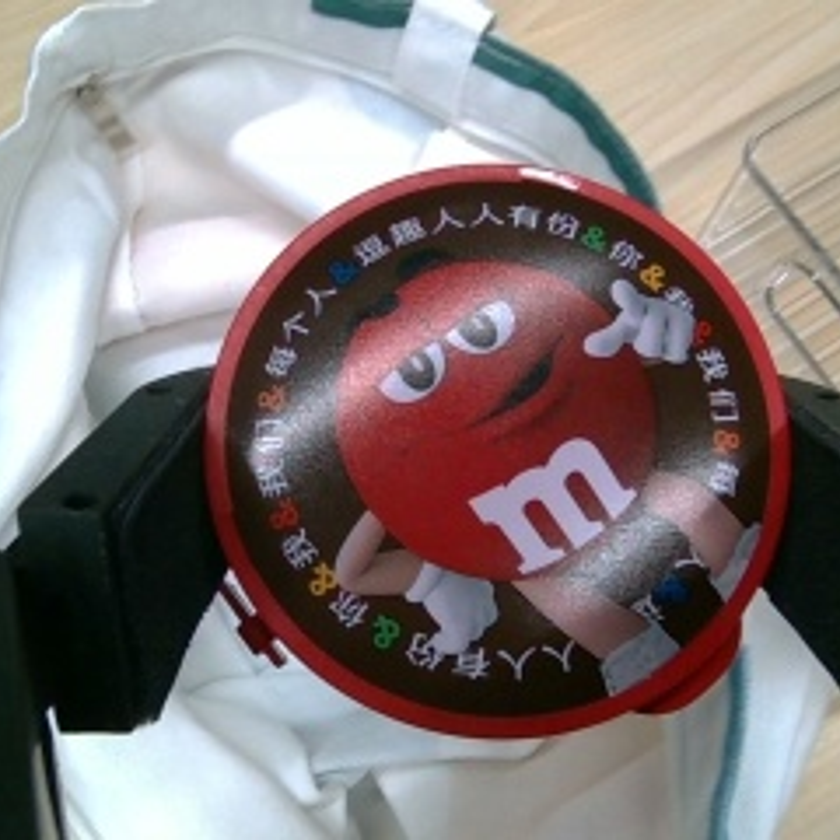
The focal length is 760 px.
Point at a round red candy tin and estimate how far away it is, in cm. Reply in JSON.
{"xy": [498, 428], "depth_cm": 7.5}
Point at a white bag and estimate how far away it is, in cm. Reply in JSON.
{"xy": [225, 113], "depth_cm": 26.9}
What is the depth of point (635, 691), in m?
0.071
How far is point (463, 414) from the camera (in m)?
0.076
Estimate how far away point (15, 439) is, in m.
0.232
